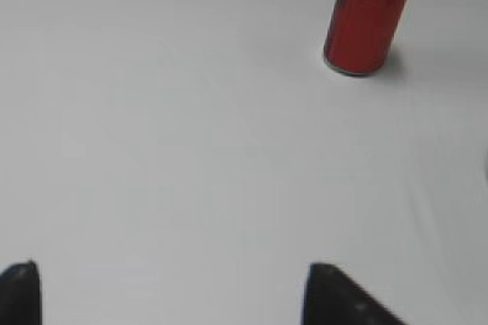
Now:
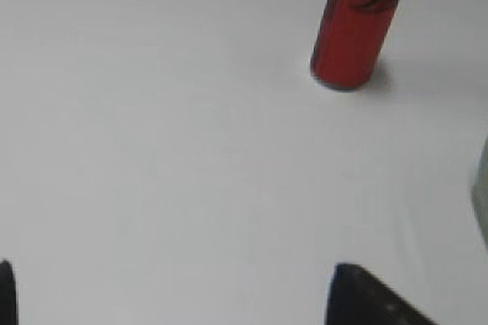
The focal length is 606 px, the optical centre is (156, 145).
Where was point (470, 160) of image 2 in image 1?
[484, 142]
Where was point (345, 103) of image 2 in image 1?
[359, 89]
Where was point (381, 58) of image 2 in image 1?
[394, 45]
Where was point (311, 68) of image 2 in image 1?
[325, 56]
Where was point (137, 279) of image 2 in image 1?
[155, 255]
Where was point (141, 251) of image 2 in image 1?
[159, 228]
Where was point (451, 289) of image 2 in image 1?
[467, 265]
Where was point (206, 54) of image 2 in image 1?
[221, 43]
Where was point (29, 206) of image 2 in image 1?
[48, 186]
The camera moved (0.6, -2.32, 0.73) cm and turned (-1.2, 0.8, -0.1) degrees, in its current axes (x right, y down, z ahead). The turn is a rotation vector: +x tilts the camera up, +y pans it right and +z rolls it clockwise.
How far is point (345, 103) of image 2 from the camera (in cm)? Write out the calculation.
In image 1: (359, 89)
Lens distortion: small
With the camera's turn undone = (359, 89) rotated by (1.2, -0.8, 0.1) degrees = (350, 77)
Shift in y = 77 - 103 = -26 px
Pixels from centre = 77 - 145 = -68 px
Depth = (focal length × move down - pixels from centre × move ahead) / shift = (606 × (-2.32) - (-68) × 0.73) / (-26) = (-1405.92 - (-49.64)) / (-26) = -1356.28 / (-26) = 52.2 cm
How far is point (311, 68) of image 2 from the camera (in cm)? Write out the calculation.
In image 1: (325, 56)
Lens distortion: small
With the camera's turn undone = (325, 56) rotated by (1.2, -0.8, 0.1) degrees = (317, 44)
Shift in y = 44 - 68 = -24 px
Pixels from centre = 44 - 145 = -101 px
Depth = (focal length × move down - pixels from centre × move ahead) / shift = (606 × (-2.32) - (-101) × 0.73) / (-24) = (-1405.92 - (-73.73)) / (-24) = -1332.19 / (-24) = 55.5 cm
